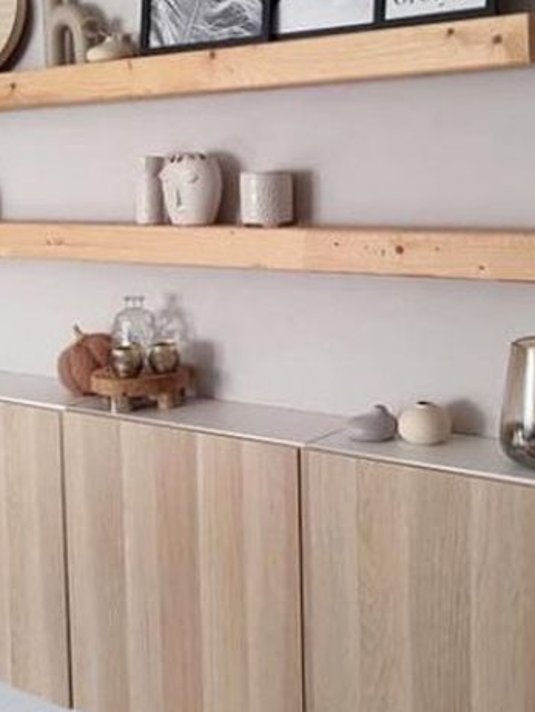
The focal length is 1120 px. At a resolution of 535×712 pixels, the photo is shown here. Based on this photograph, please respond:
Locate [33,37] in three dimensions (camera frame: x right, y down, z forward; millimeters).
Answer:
(-576, -781, 2697)

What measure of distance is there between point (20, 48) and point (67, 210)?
428 millimetres

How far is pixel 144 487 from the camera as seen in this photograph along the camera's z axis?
7.62 feet

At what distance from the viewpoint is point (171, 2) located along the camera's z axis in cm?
234

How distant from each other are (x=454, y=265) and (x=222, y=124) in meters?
0.70

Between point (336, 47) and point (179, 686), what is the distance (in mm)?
1305

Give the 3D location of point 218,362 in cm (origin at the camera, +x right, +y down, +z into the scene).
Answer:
(-11, 1, 247)

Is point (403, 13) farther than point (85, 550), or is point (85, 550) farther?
point (85, 550)

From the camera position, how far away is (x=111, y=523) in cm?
239

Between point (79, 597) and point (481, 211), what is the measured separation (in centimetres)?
120

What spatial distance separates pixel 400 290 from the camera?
2.17 m

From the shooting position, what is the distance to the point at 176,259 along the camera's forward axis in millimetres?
2310

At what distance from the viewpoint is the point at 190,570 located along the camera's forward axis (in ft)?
7.47

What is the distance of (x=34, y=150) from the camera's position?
107 inches

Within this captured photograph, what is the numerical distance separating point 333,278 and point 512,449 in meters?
0.55

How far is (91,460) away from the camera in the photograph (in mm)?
2400

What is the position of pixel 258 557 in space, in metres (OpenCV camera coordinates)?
(-0.02, 0.38, 2.17)

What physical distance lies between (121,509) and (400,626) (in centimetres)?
66

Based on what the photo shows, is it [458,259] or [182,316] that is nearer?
[458,259]

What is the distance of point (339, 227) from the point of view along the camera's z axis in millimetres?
2197
